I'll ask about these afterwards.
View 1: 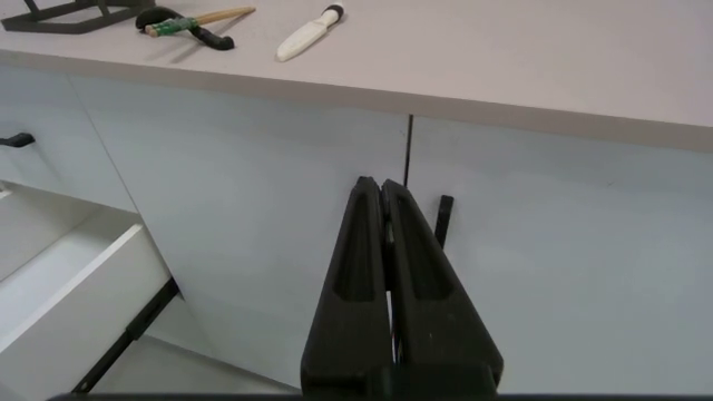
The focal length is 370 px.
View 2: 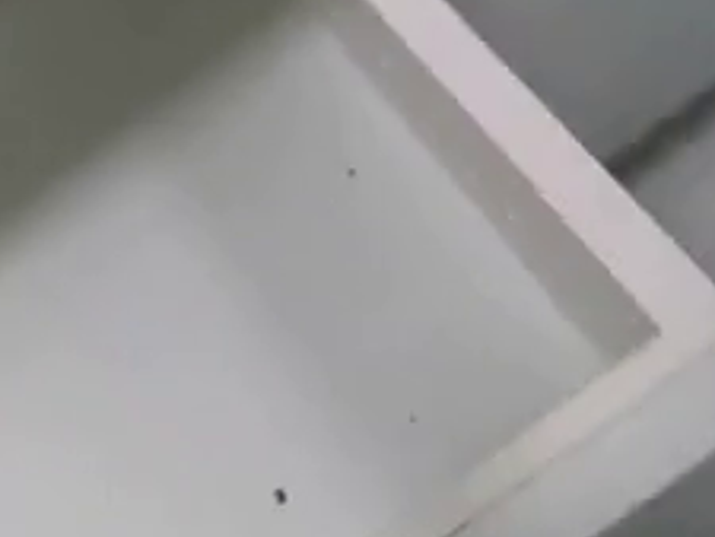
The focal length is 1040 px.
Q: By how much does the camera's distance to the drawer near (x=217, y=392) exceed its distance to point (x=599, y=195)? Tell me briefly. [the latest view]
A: 15.2 cm more distance.
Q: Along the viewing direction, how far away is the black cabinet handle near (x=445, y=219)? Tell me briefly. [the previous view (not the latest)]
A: I'd estimate 34.0 cm.
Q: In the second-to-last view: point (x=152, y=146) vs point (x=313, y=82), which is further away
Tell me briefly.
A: Point (x=152, y=146), by depth.
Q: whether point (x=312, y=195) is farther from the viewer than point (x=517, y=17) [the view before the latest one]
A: no
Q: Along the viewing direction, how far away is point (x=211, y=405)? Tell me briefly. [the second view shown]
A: 45.2 cm from the camera.
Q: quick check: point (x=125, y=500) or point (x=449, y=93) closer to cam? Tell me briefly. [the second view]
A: That would be point (x=449, y=93).
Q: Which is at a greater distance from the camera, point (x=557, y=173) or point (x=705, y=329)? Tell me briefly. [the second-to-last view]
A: Looks like point (x=705, y=329).
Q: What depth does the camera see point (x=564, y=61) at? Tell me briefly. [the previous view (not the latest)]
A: About 34.4 cm from the camera.
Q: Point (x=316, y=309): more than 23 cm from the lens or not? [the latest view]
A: yes
